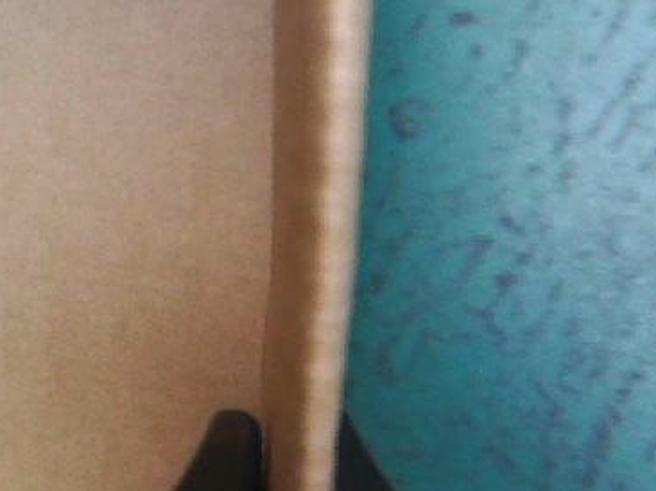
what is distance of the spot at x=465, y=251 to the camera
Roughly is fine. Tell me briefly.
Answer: Maybe 19 centimetres.
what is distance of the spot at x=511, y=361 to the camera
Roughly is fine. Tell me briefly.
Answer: Maybe 19 centimetres.
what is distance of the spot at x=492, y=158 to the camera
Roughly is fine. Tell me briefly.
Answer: Maybe 19 centimetres.
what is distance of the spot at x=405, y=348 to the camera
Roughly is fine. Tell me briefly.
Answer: Maybe 19 centimetres.
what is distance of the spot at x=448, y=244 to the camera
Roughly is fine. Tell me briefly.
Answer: Maybe 19 centimetres.
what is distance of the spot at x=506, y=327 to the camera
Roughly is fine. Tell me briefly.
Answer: Maybe 19 centimetres.
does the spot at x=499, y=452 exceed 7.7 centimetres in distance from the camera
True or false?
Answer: True.
